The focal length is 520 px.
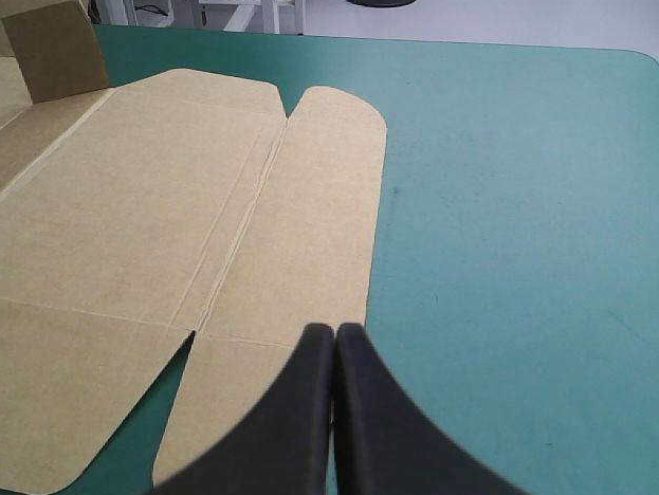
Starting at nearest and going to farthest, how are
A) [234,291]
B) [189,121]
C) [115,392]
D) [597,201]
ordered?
[115,392] → [234,291] → [597,201] → [189,121]

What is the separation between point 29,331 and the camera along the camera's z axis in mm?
323

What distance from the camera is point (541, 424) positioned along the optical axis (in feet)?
0.936

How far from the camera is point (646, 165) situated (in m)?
0.475

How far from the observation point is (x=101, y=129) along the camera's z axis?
19.95 inches

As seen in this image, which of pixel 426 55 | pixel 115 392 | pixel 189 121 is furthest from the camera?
pixel 426 55

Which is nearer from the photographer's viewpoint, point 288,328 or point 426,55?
point 288,328

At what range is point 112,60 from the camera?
63.2 cm

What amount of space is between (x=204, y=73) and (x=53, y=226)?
0.954 ft

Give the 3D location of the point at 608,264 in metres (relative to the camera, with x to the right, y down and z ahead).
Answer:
(0.199, 0.012, 0.378)

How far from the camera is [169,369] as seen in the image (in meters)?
0.305

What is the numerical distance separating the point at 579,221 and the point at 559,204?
0.076 feet

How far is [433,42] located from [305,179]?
362mm

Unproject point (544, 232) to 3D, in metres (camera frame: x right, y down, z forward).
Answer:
(0.165, -0.012, 0.403)

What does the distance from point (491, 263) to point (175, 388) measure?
0.226 meters

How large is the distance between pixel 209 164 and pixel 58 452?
0.265 meters

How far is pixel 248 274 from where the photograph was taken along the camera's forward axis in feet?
1.187

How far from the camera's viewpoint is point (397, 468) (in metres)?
0.068

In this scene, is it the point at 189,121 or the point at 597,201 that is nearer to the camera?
the point at 597,201

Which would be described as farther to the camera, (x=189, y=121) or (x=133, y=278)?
(x=189, y=121)

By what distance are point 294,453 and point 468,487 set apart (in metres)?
0.022

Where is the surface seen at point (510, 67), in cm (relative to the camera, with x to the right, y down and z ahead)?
(22.2, -22.2, 63.7)

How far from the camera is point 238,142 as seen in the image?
49.4cm
